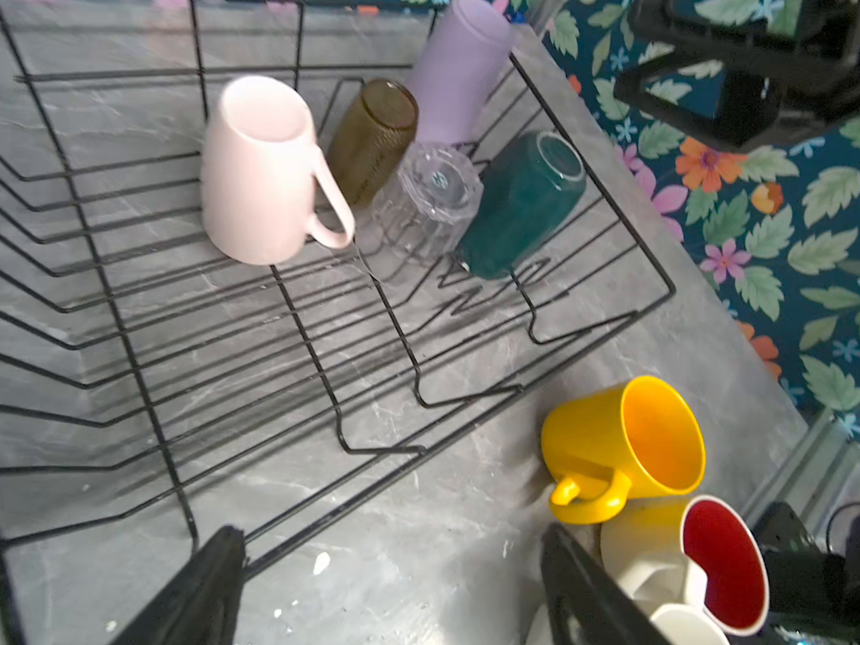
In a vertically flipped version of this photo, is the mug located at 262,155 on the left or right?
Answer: Left
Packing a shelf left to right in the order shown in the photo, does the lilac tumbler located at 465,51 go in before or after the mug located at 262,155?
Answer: After
